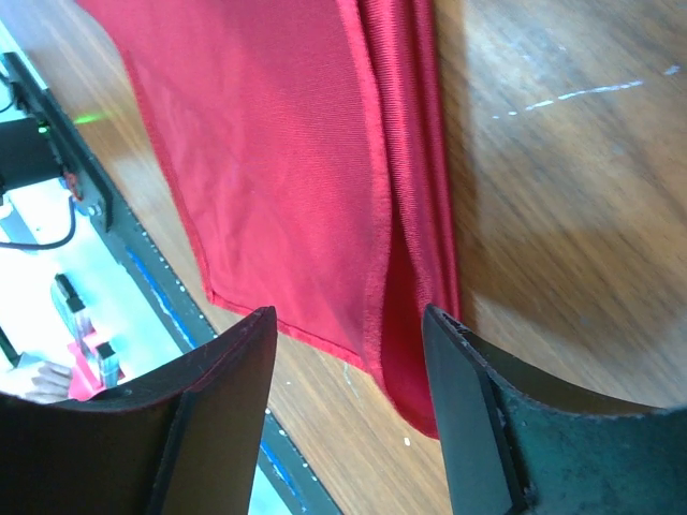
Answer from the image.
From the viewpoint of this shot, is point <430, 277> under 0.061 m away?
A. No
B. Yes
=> A
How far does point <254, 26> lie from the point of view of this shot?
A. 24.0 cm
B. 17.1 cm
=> B
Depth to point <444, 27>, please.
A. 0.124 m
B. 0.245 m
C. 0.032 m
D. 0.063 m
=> A
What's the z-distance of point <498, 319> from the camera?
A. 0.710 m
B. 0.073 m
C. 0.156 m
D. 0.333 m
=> C
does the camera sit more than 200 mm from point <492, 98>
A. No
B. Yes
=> A
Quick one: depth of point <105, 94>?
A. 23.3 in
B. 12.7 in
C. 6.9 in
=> B
